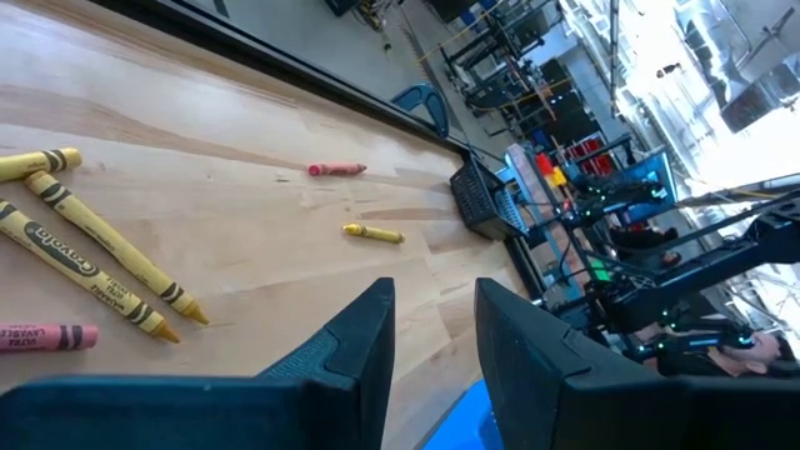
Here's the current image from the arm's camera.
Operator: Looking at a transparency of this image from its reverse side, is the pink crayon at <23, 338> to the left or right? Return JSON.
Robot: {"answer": "right"}
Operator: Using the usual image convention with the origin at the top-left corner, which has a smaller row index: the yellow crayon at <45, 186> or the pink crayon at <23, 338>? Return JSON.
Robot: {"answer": "the yellow crayon"}
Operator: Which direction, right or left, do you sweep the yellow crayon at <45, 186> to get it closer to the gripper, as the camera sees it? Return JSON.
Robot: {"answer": "right"}
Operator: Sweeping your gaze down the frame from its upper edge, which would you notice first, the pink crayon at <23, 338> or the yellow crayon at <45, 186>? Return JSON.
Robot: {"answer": "the yellow crayon"}
